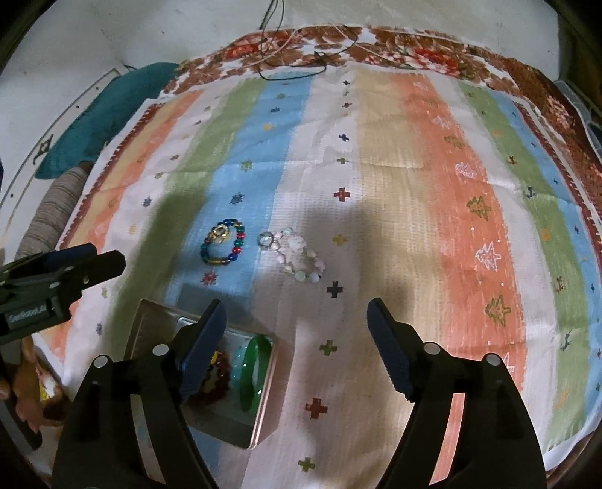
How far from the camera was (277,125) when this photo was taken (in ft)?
1.222

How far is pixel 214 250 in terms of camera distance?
0.270m

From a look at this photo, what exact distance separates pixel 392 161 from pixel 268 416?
32.6cm

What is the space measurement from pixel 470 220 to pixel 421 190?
77mm

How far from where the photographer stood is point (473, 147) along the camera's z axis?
11.29 inches

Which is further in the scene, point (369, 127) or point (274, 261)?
point (369, 127)

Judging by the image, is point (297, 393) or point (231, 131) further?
point (231, 131)

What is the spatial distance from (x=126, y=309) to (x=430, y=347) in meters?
0.333

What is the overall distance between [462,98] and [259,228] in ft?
1.814

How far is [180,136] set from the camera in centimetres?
42.8

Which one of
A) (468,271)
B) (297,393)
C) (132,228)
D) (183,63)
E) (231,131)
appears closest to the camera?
(297,393)

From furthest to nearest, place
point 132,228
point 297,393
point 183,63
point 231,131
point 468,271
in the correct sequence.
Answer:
1. point 183,63
2. point 231,131
3. point 132,228
4. point 468,271
5. point 297,393

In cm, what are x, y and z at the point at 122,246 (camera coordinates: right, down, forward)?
(-29.3, 0.1, 29.9)

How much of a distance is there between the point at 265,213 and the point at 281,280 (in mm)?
91

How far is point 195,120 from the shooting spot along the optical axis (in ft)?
1.474

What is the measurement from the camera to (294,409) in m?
0.167

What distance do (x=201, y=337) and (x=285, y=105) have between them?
1.491 feet

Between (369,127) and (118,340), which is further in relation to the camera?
(369,127)

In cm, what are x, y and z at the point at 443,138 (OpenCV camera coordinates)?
(23.9, -18.0, 30.1)

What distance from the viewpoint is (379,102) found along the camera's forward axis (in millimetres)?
368

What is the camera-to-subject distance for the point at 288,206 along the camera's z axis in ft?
0.914

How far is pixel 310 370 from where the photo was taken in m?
0.186

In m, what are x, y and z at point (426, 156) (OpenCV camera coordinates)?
(0.184, -0.131, 0.284)
